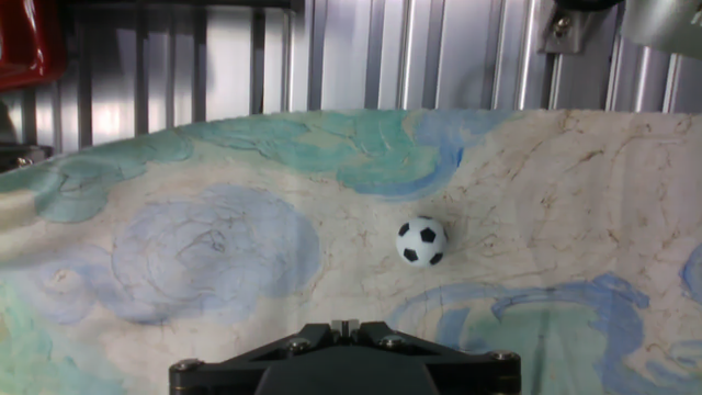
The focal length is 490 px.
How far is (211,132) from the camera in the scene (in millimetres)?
336

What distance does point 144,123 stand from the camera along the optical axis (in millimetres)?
343

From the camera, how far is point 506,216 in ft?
1.135

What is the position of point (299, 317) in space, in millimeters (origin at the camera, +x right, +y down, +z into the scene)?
(-39, 90, 359)

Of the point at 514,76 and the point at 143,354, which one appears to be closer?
the point at 514,76

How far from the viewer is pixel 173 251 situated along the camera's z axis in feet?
1.155

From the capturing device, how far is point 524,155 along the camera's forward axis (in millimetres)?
339

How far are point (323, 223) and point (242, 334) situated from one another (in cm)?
10.1

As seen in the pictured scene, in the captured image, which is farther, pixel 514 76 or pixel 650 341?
pixel 650 341

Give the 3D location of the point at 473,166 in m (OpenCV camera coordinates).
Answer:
(0.082, -0.018, 0.341)

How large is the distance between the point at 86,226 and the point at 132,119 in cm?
8.2

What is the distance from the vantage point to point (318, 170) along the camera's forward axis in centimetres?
34.3

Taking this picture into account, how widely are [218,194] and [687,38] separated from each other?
28.0cm

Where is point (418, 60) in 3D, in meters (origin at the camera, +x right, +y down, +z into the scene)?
(0.043, -0.089, 0.334)

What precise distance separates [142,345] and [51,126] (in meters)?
0.167

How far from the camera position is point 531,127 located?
1.104ft

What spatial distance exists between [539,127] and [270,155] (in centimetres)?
18.4

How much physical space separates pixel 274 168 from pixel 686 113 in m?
0.281

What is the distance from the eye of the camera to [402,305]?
35.7cm

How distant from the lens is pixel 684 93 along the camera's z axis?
333 millimetres
